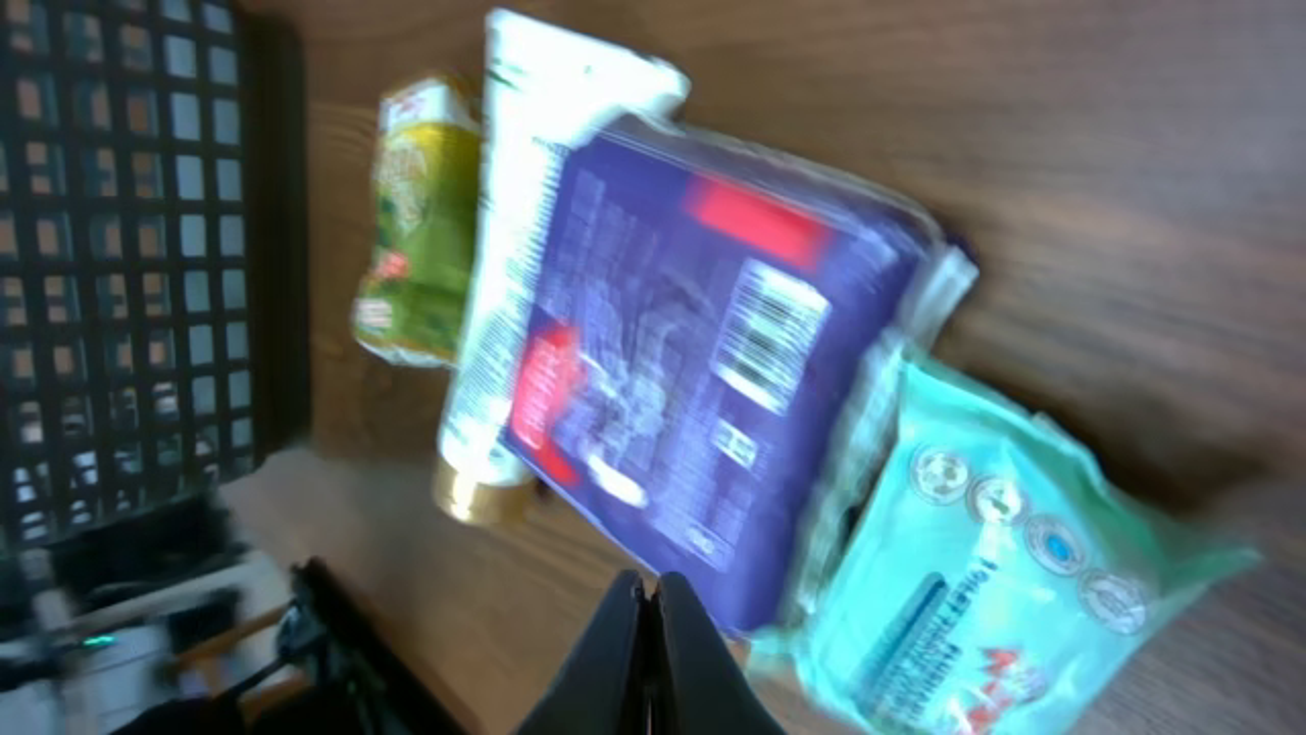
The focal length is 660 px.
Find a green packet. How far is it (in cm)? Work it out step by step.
Location: (415, 284)
Edges: (403, 365), (442, 77)
Span in pixels = √((442 - 403)² + (365 - 77)²) = 291 px
Actual span ≈ 12.8 cm
Depth = focal length × actual span / span in pixels = 660 × 12.8 / 291 = 29.0 cm
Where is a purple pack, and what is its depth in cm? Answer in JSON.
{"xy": [745, 274], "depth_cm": 17.1}
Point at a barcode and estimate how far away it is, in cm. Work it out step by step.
Location: (778, 305)
Edges: (744, 393), (790, 275)
Span in pixels = √((790 - 744)² + (393 - 275)²) = 127 px
Actual span ≈ 3.3 cm
Depth = focal length × actual span / span in pixels = 660 × 3.3 / 127 = 17.1 cm
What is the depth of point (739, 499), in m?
0.182
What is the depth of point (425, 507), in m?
0.410
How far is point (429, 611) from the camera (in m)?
0.424
